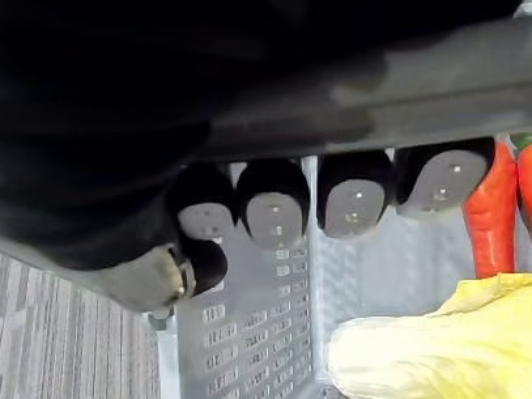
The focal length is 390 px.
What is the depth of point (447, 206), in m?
0.094
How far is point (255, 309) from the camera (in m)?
0.280
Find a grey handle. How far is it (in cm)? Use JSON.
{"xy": [426, 80], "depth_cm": 6.3}
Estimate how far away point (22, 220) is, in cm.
6.5
